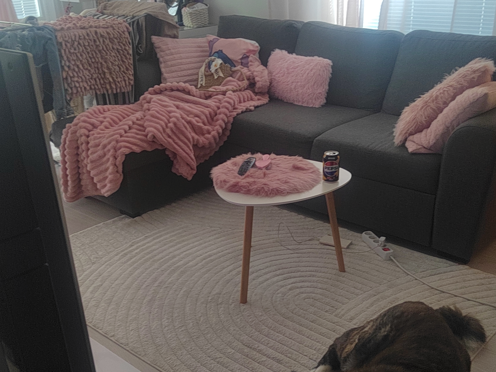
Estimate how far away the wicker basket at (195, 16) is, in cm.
426.4
